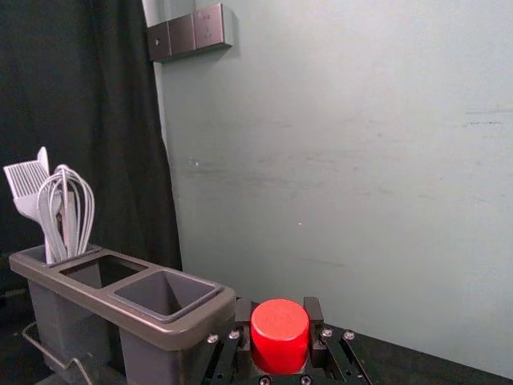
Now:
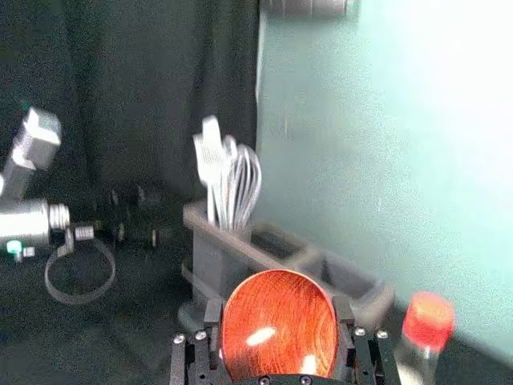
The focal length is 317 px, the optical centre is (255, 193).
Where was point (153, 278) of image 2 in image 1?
[13, 355]
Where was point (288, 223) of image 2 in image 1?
[220, 264]
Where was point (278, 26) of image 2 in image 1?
[172, 70]
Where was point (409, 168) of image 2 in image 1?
[316, 181]
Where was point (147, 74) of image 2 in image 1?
[32, 131]
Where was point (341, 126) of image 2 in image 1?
[247, 154]
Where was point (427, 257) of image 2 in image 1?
[355, 268]
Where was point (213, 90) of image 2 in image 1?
[115, 139]
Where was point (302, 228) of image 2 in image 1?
[234, 267]
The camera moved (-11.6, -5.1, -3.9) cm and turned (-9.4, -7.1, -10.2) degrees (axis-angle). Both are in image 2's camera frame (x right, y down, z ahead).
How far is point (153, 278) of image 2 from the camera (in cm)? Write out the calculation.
In image 1: (13, 355)
Lens distortion: small
Without the rotation = (13, 355) rotated by (9.4, 7.1, 10.2) degrees = (64, 249)
Parallax in x = 64 - 153 = -89 px
Pixels from centre = 64 - 255 = -191 px
Depth = (focal length * move right - pixels from centre * move ahead) / parallax = (317 * (-11.6) - (-191) * (-3.9)) / (-89) = (-3677.2 - 744.9) / (-89) = -4422.1 / (-89) = 49.7 cm
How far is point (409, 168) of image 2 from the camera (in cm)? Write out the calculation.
In image 1: (316, 181)
Lens distortion: small
Without the rotation = (316, 181) rotated by (9.4, 7.1, 10.2) degrees = (365, 142)
Parallax in x = 365 - 409 = -44 px
Pixels from centre = 365 - 255 = 110 px
Depth = (focal length * move right - pixels from centre * move ahead) / parallax = (317 * (-11.6) - 110 * (-3.9)) / (-44) = (-3677.2 - (-429)) / (-44) = -3248.2 / (-44) = 73.8 cm
